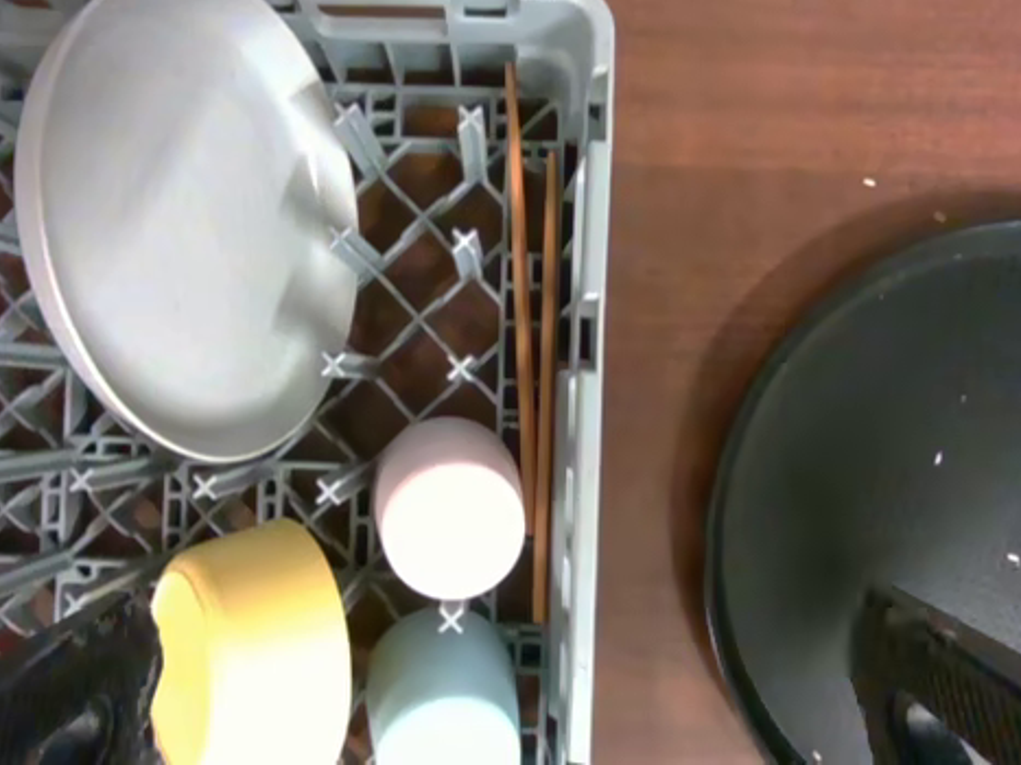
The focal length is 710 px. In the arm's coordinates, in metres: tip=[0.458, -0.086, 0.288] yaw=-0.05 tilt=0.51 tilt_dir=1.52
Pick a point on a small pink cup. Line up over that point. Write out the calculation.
Small pink cup: pixel (449, 503)
Where the gripper would land: (504, 484)
Gap right in the picture ≈ -0.022 m
Gap up in the picture ≈ -0.007 m
Picture right, in the arm's axes = (cos(yaw), sin(yaw)) = (cos(-0.05), sin(-0.05)) = (0.999, -0.050)
Picture up, in the arm's axes = (-sin(yaw), cos(yaw)) = (0.050, 0.999)
Move = gap right × picture right + gap up × picture up = -0.022 × (0.999, -0.050) + (-0.007) × (0.050, 0.999) = (-0.022, -0.006) m
New position = tip + move = (0.458, -0.086) + (-0.022, -0.006) = (0.436, -0.092) m
Length of the move = √((-0.022)² + (-0.006)²) = 0.023 m
Lined up to begin with (within 0.02 m)? 0.023 ≥ 0.02, so no
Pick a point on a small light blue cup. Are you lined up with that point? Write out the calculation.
Small light blue cup: pixel (444, 689)
Where the gripper would land: (504, 484)
Gap right in the picture ≈ -0.024 m
Gap up in the picture ≈ -0.083 m
Picture right, in the arm's axes = (cos(yaw), sin(yaw)) = (cos(-0.05), sin(-0.05)) = (0.999, -0.050)
Picture up, in the arm's axes = (-sin(yaw), cos(yaw)) = (0.050, 0.999)
Move = gap right × picture right + gap up × picture up = -0.024 × (0.999, -0.050) + (-0.083) × (0.050, 0.999) = (-0.028, -0.082) m
New position = tip + move = (0.458, -0.086) + (-0.028, -0.082) = (0.430, -0.168) m
Length of the move = √((-0.028)² + (-0.082)²) = 0.087 m
Lined up (within 0.02 m)? 0.087 ≥ 0.02, so no
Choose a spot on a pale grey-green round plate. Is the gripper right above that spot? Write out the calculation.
Pale grey-green round plate: pixel (182, 219)
Where the gripper would land: (504, 484)
Gap right in the picture ≈ -0.127 m
Gap up in the picture ≈ 0.103 m
Picture right, in the arm's axes = (cos(yaw), sin(yaw)) = (cos(-0.05), sin(-0.05)) = (0.999, -0.050)
Picture up, in the arm's axes = (-sin(yaw), cos(yaw)) = (0.050, 0.999)
Move = gap right × picture right + gap up × picture up = -0.127 × (0.999, -0.050) + 0.103 × (0.050, 0.999) = (-0.122, 0.109) m
New position = tip + move = (0.458, -0.086) + (-0.122, 0.109) = (0.336, 0.023) m
Length of the move = √((-0.122)² + 0.109²) = 0.164 m
Lined up (within 0.02 m)? 0.164 ≥ 0.02, so no
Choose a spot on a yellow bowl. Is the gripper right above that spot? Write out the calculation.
Yellow bowl: pixel (256, 656)
Where the gripper would land: (504, 484)
Gap right in the picture ≈ -0.094 m
Gap up in the picture ≈ -0.066 m
Picture right, in the arm's axes = (cos(yaw), sin(yaw)) = (cos(-0.05), sin(-0.05)) = (0.999, -0.050)
Picture up, in the arm's axes = (-sin(yaw), cos(yaw)) = (0.050, 0.999)
Move = gap right × picture right + gap up × picture up = -0.094 × (0.999, -0.050) + (-0.066) × (0.050, 0.999) = (-0.097, -0.061) m
New position = tip + move = (0.458, -0.086) + (-0.097, -0.061) = (0.361, -0.147) m
Length of the move = √((-0.097)² + (-0.061)²) = 0.115 m
Lined up (within 0.02 m)? 0.115 ≥ 0.02, so no
